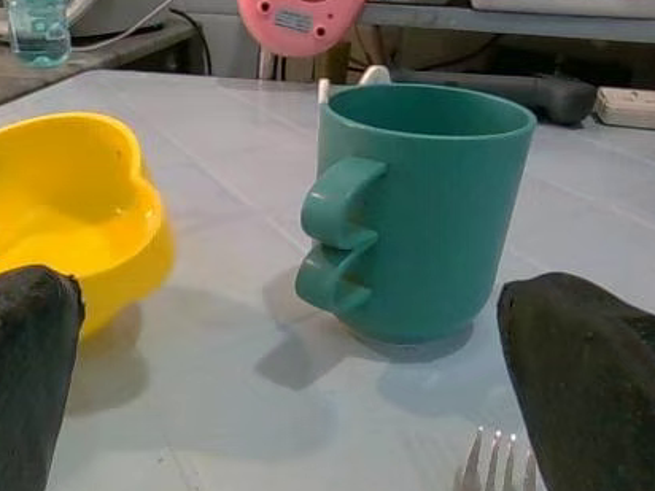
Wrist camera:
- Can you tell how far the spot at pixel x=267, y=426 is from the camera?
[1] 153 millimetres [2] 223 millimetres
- 2
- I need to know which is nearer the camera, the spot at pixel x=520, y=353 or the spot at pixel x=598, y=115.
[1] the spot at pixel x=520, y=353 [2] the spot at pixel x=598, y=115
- 1
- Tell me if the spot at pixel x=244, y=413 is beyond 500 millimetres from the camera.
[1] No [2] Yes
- 1
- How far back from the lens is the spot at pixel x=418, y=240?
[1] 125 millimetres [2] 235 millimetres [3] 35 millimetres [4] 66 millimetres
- 2
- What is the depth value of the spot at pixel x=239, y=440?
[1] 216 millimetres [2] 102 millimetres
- 1
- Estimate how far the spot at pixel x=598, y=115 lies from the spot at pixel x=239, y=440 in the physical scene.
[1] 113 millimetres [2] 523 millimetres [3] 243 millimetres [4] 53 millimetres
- 2
